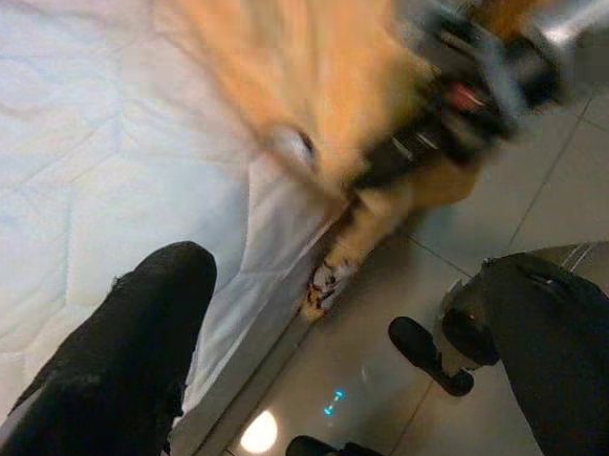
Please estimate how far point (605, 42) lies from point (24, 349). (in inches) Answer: It's about 14.3 inches.
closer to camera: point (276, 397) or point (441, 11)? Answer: Point (441, 11) is in front.
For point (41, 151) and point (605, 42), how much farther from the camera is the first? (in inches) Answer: Approximately 3.4 inches.
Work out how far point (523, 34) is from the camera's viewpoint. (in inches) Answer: 9.1 inches from the camera.
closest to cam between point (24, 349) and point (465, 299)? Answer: Closer: point (24, 349)
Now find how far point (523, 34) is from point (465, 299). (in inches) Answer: ~12.8 inches
